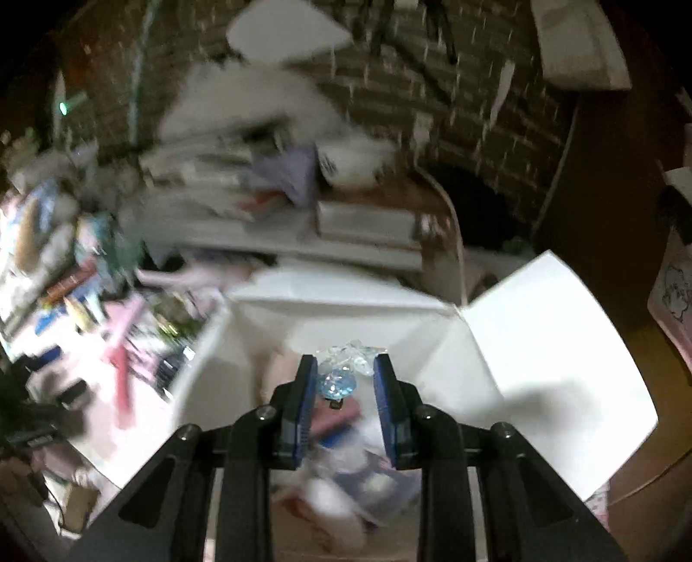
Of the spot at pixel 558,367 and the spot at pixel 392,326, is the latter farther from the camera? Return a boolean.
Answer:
true
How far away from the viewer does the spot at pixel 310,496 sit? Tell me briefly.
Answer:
About 15.1 cm.
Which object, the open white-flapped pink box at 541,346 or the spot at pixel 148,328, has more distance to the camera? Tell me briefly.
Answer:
That would be the spot at pixel 148,328.
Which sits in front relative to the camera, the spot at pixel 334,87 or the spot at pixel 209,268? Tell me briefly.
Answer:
The spot at pixel 209,268.
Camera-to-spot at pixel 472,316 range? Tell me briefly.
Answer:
About 15.3 cm.
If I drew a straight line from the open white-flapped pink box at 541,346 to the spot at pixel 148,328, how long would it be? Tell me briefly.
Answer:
Just about 39.7 cm.
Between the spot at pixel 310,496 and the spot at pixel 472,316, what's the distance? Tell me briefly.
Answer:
Approximately 17.0 cm.
